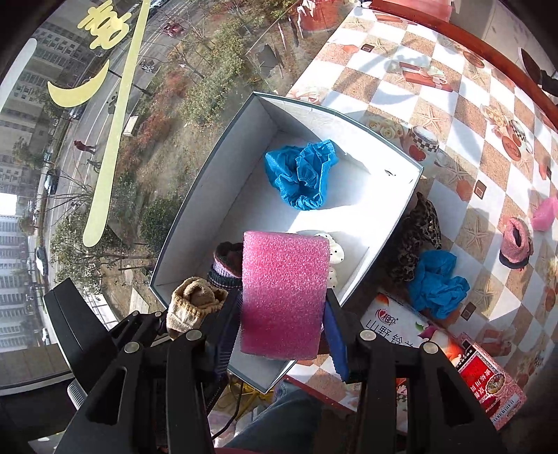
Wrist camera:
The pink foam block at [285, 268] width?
4.3 centimeters
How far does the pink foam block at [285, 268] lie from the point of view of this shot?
10.7 centimeters
